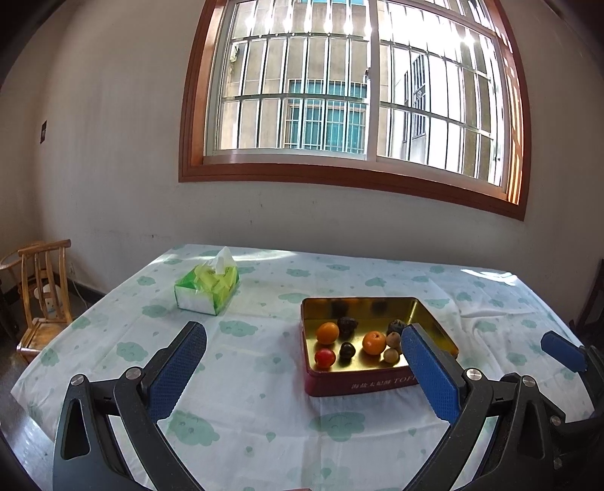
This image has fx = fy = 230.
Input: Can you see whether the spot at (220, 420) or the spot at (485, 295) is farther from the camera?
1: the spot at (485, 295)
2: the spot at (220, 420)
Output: 1
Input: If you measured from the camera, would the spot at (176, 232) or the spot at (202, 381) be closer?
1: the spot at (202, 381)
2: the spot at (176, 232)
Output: 1
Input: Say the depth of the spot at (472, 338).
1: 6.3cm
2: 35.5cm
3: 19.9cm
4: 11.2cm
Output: 2
